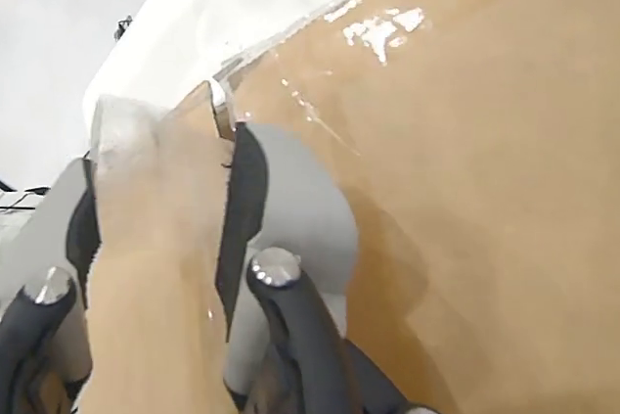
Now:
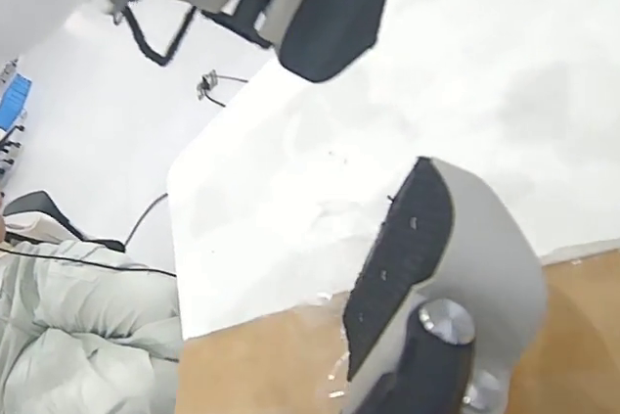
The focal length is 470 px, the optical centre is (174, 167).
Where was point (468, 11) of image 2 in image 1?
out of view
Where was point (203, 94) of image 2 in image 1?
[124, 42]
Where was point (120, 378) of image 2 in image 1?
hidden
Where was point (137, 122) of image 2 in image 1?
[60, 81]
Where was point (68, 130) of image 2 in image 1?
out of view
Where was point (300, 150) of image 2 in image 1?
[208, 43]
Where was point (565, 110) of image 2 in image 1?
out of view
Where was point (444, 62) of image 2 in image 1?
out of view
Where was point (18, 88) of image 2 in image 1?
out of view
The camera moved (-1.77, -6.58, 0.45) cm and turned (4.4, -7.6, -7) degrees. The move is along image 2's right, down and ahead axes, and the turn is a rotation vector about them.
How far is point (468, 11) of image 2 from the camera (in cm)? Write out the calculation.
In image 1: out of view, so can't triangulate
Estimated depth ≈ 39.4 cm
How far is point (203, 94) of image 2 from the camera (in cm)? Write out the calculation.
In image 1: (124, 42)
Lens distortion: small
With the camera's turn undone = (124, 42) rotated by (-4.4, 7.6, 7) degrees = (200, 79)
Disparity in y = 79 - 94 = -15 px
Pixels from centre = 79 - 167 = -88 px
Depth = (focal length · move down - pixels from centre · move ahead) / disparity = (470 · (-6.58) - (-88) · 0.45) / (-15) = (-3092.6 - (-39.6)) / (-15) = -3053 / (-15) = 203.5 cm
